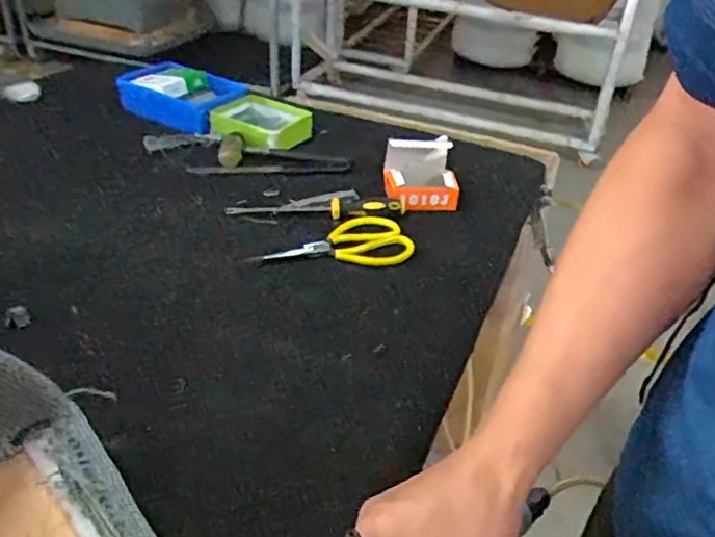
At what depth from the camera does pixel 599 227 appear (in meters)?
0.398

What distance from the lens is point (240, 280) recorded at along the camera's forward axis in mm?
800

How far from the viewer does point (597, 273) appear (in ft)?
1.255

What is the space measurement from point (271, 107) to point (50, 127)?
1.157 ft

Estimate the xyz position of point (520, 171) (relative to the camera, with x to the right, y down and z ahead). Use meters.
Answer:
(0.265, -0.158, 1.045)

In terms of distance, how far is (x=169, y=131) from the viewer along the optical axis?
43.21 inches

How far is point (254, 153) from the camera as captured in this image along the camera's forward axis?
1062 mm

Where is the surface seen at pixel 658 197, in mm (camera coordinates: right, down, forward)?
(177, -42, 373)

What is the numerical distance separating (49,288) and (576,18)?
218.7cm

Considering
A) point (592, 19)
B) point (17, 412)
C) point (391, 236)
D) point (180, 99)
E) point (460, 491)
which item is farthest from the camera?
point (592, 19)

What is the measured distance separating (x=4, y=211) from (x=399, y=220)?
0.492 meters

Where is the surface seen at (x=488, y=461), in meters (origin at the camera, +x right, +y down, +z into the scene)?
(0.075, 0.110, 0.367)

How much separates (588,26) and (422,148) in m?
1.766

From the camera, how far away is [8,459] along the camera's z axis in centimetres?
50.3

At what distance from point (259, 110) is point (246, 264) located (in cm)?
43.6

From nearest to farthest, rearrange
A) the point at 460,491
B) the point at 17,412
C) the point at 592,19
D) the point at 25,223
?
the point at 460,491
the point at 17,412
the point at 25,223
the point at 592,19

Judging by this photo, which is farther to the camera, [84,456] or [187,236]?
[187,236]

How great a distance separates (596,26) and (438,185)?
1.803 m

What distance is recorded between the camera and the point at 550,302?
396 millimetres

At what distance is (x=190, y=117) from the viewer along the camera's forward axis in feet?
3.658

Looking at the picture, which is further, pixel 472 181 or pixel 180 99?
pixel 180 99

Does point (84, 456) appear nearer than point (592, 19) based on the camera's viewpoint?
Yes

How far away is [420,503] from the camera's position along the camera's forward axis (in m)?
0.364
